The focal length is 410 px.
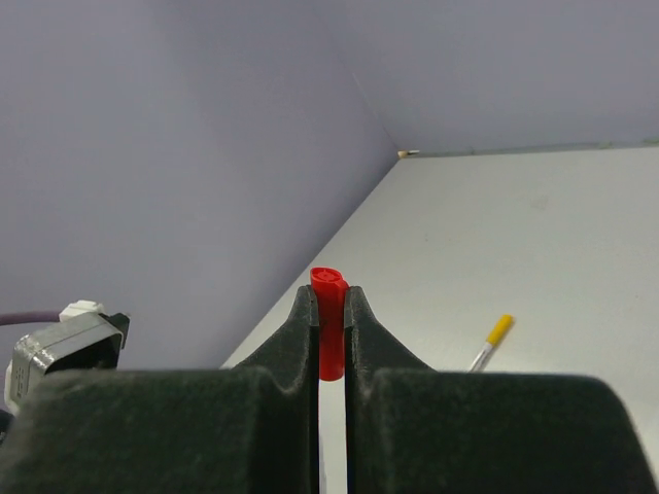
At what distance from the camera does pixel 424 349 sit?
0.511 m

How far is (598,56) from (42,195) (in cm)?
78.6

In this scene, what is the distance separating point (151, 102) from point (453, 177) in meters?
0.529

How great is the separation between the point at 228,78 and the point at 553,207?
0.561 metres

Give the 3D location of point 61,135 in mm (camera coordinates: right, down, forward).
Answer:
(-390, -166, 566)

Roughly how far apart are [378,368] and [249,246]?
2.325ft

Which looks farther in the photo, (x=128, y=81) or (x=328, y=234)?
(x=328, y=234)

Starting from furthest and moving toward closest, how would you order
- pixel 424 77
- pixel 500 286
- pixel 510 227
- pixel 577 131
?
1. pixel 424 77
2. pixel 577 131
3. pixel 510 227
4. pixel 500 286

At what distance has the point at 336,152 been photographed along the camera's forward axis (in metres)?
0.849

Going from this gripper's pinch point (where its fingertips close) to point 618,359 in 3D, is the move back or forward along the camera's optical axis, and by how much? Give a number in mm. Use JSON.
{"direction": "forward", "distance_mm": 228}

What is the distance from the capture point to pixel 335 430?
0.500m

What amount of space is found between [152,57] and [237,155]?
0.198 metres

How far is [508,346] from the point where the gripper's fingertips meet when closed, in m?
0.368

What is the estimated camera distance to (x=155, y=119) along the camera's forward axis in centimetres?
63.7

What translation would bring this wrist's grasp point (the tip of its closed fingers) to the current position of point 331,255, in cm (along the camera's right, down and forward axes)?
(-0.9, -1.0, 64.5)

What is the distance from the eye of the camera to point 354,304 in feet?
0.400

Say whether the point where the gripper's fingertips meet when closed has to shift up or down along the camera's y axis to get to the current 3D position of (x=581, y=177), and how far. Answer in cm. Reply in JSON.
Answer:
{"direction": "up", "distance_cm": 12.2}

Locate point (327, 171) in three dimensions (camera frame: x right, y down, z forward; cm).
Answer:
(-1.8, -16.9, 84.4)

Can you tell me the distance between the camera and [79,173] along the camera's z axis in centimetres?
58.7

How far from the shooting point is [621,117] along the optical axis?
0.573m

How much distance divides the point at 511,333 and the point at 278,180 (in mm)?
503

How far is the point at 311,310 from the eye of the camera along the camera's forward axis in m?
0.117

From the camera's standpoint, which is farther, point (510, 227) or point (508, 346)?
point (510, 227)

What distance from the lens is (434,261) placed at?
61.7cm

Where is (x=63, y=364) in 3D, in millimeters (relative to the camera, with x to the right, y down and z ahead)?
(-127, 52, 186)

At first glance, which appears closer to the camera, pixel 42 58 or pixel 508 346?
pixel 508 346

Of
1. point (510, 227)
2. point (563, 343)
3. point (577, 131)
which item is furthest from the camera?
point (577, 131)
